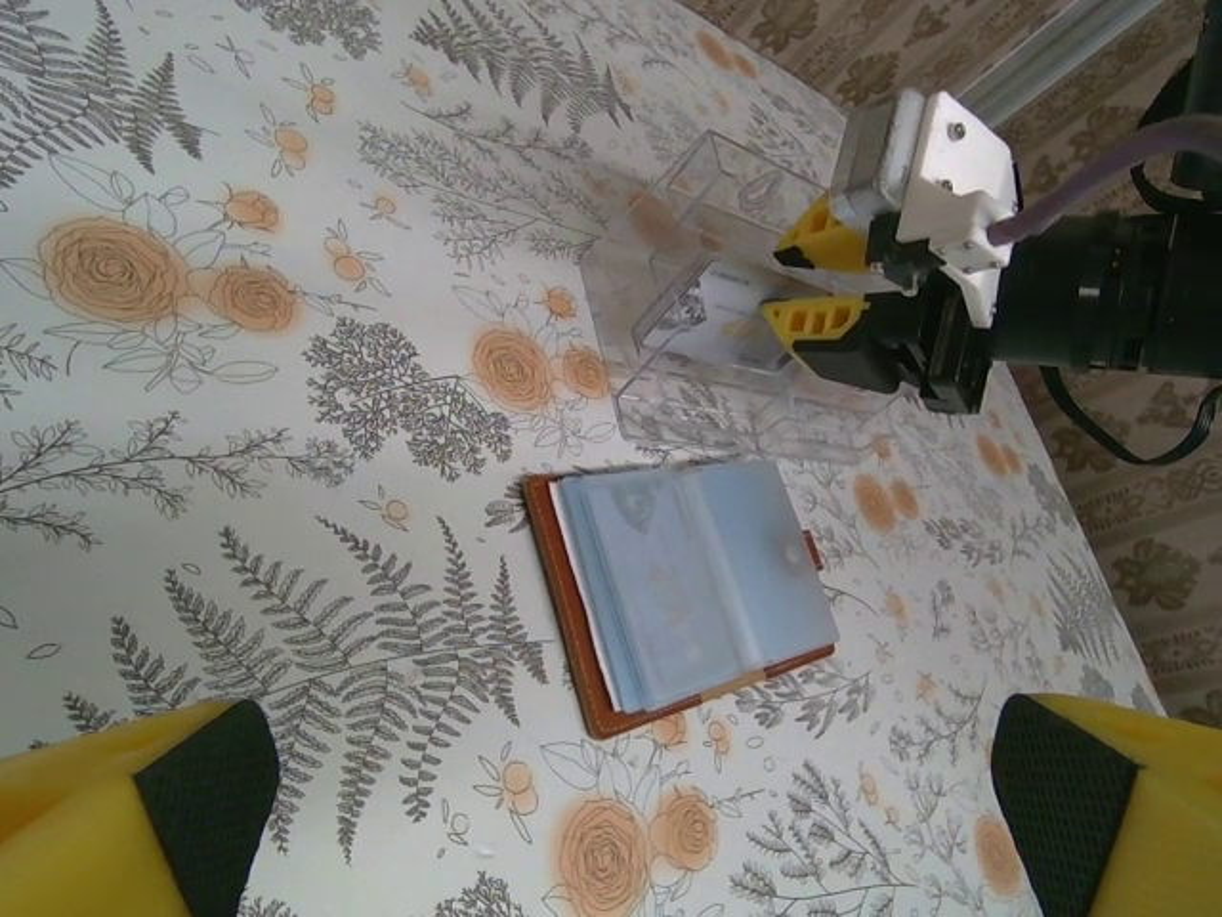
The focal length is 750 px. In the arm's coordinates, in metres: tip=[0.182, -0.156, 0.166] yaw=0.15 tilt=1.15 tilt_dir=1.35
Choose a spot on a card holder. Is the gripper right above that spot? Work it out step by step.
Card holder: at (604, 721)
Where the gripper would land: (270, 836)
Offset right in the image ≈ 0.108 m
Offset up in the image ≈ 0.043 m
Image right, in the arm's axes = (cos(yaw), sin(yaw)) = (cos(0.15), sin(0.15)) = (0.989, 0.149)
Image up, in the arm's axes = (-sin(yaw), cos(yaw)) = (-0.149, 0.989)
Move = offset right × image right + offset up × image up = 0.108 × (0.989, 0.149) + 0.043 × (-0.149, 0.989) = (0.100, 0.059) m
Target = tip + move = (0.182, -0.156) + (0.100, 0.059) = (0.282, -0.097) m
Length of the move = √(0.100² + 0.059²) = 0.116 m
Lined up (within 0.02 m)? 0.116 ≥ 0.02, so no
